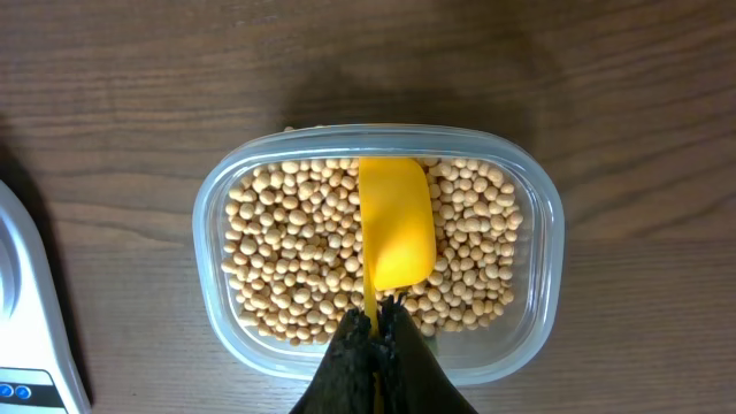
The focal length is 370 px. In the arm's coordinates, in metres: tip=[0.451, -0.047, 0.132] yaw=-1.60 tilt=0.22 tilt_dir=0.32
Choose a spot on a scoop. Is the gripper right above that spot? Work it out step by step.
Scoop: pixel (397, 220)
Spot straight below the gripper: (376, 255)
Gap right in the image ≈ 0.009 m
Gap up in the image ≈ 0.014 m
Image right, in the arm's axes = (cos(yaw), sin(yaw)) = (cos(-1.60), sin(-1.60)) = (-0.029, -1.000)
Image up, in the arm's axes = (-sin(yaw), cos(yaw)) = (1.000, -0.029)
Move = gap right × image right + gap up × image up = 0.009 × (-0.029, -1.000) + 0.014 × (1.000, -0.029) = (0.014, -0.009) m
Goal = tip + move = (0.451, -0.047) + (0.014, -0.009) = (0.465, -0.056) m
Distance to move = √(0.014² + (-0.009)²) = 0.017 m
Lined up (within 0.02 m)? 0.017 < 0.02, so yes
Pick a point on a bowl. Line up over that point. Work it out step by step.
Bowl: pixel (481, 354)
Spot straight below the gripper: (376, 255)
Gap right in the image ≈ 0.051 m
Gap up in the image ≈ -0.053 m
Image right, in the arm's axes = (cos(yaw), sin(yaw)) = (cos(-1.60), sin(-1.60)) = (-0.029, -1.000)
Image up, in the arm's axes = (-sin(yaw), cos(yaw)) = (1.000, -0.029)
Move = gap right × image right + gap up × image up = 0.051 × (-0.029, -1.000) + (-0.053) × (1.000, -0.029) = (-0.054, -0.049) m
Goal = tip + move = (0.451, -0.047) + (-0.054, -0.049) = (0.397, -0.096) m
Distance to move = √((-0.054)² + (-0.049)²) = 0.073 m
Lined up before moving (within 0.02 m)? 0.073 ≥ 0.02, so no
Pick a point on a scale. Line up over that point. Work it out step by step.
Scale: pixel (41, 390)
Spot straight below the gripper: (376, 255)
Gap right in the image ≈ -0.248 m
Gap up in the image ≈ -0.141 m
Image right, in the arm's axes = (cos(yaw), sin(yaw)) = (cos(-1.60), sin(-1.60)) = (-0.029, -1.000)
Image up, in the arm's axes = (-sin(yaw), cos(yaw)) = (1.000, -0.029)
Move = gap right × image right + gap up × image up = -0.248 × (-0.029, -1.000) + (-0.141) × (1.000, -0.029) = (-0.134, 0.252) m
Goal = tip + move = (0.451, -0.047) + (-0.134, 0.252) = (0.317, 0.205) m
Distance to move = √((-0.134)² + 0.252²) = 0.285 m
Lined up before moving (within 0.02 m)? 0.285 ≥ 0.02, so no
